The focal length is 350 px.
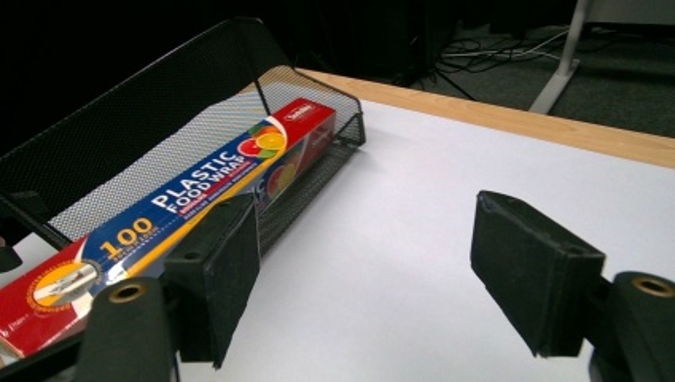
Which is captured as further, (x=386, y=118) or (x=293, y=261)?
(x=386, y=118)

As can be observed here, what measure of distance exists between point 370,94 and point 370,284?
347mm

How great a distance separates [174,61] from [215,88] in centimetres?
5.7

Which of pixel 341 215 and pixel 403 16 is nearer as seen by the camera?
pixel 341 215

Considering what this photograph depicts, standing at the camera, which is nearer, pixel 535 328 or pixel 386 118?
pixel 535 328

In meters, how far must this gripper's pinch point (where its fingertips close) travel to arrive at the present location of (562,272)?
0.059

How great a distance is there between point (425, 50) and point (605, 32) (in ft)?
3.065

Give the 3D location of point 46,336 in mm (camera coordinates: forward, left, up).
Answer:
(181, 153, -77)

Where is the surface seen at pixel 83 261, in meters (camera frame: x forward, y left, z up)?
(0.215, 0.159, -0.045)

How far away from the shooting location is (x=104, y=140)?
350mm

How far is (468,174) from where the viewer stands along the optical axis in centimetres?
38.2

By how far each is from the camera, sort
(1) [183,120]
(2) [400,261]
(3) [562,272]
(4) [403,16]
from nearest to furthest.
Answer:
(3) [562,272] < (2) [400,261] < (1) [183,120] < (4) [403,16]

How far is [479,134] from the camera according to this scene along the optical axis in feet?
1.384

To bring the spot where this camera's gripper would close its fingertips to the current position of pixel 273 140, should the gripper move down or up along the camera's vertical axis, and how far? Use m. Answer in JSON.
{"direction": "up", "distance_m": 0.056}

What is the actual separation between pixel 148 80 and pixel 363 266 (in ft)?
0.974

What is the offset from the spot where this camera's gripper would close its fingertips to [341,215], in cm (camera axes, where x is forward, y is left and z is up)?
(26.5, 0.4, -2.1)

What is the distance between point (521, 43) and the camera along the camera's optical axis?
1.822 metres

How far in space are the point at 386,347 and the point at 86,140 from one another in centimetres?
34.0

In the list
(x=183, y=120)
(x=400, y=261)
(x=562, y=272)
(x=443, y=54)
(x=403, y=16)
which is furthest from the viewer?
(x=443, y=54)

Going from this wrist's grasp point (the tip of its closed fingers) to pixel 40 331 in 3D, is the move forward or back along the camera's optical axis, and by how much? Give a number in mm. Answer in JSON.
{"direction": "forward", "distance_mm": 70}

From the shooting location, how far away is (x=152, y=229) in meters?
0.239

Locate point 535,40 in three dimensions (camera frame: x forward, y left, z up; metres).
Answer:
(1.818, -1.052, 0.795)

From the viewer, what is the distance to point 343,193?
39.9 centimetres

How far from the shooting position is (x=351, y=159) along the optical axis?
43.6 centimetres

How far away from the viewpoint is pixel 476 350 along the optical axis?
26.1 cm

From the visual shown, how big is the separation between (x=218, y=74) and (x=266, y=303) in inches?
10.99

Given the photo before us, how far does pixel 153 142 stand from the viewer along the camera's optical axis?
0.389 metres
